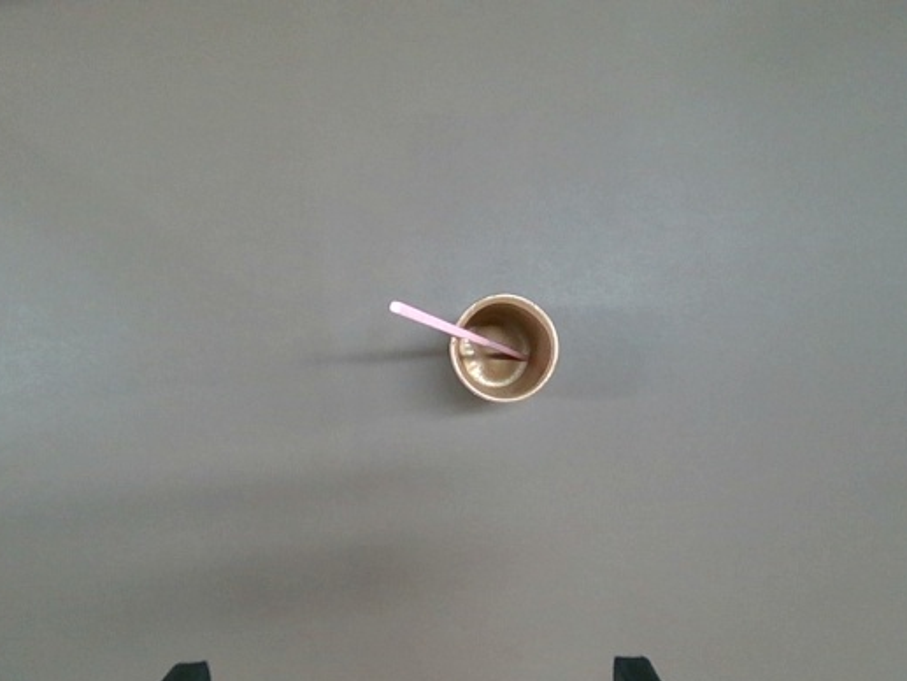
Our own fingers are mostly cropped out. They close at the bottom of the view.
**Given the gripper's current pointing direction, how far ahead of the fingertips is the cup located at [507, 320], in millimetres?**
430mm

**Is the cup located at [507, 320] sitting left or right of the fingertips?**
right

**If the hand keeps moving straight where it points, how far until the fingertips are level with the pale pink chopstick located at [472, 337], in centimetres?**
38.1cm

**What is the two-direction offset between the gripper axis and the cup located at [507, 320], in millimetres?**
57mm right; 99mm up

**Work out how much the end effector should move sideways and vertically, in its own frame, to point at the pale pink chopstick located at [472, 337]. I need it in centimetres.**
2.5cm right; 8.4cm up

